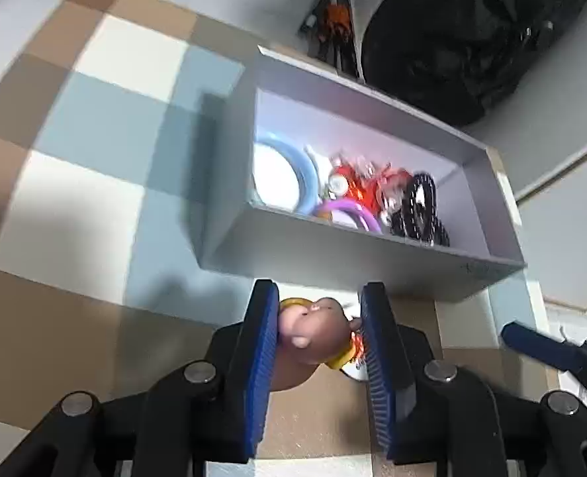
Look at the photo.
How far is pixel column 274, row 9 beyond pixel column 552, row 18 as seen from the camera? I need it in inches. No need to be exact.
28
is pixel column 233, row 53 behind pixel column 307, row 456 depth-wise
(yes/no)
Yes
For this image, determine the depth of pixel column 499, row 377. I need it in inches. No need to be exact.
10
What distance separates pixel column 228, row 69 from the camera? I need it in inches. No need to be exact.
10
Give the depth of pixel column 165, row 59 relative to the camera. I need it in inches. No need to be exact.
9
